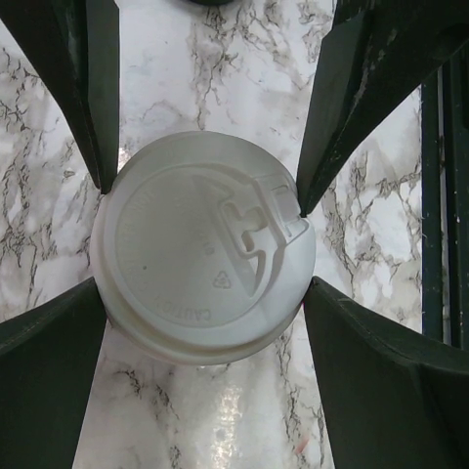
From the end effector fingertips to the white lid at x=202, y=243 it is 2 centimetres.
